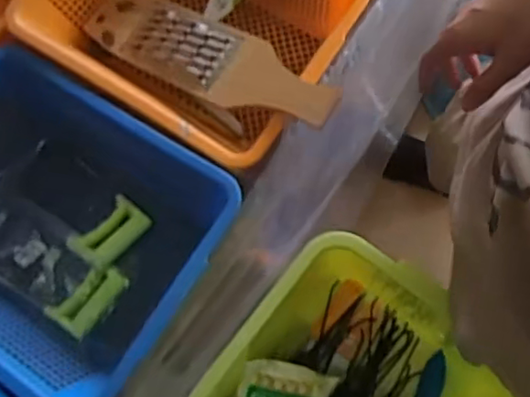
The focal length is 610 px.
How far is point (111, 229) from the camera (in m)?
0.736
